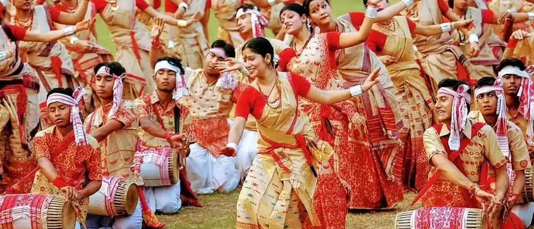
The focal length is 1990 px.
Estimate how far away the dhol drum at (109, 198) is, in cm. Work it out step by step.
Edge pixels: (89, 198), (138, 198)
Physical size ~ 29.8 cm
Apparent size = 138 - 89 = 49 px
Distance from the camera = focal length * physical size / apparent size = 1990 * 29.8 / 49 = 1210.2 cm
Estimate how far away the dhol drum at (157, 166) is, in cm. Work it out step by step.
Edge pixels: (134, 161), (179, 162)
Physical size ~ 30.9 cm
Apparent size = sqrt((179 - 134)**2 + (162 - 161)**2) = 45 px
Distance from the camera = focal length * physical size / apparent size = 1990 * 30.9 / 45 = 1366.5 cm
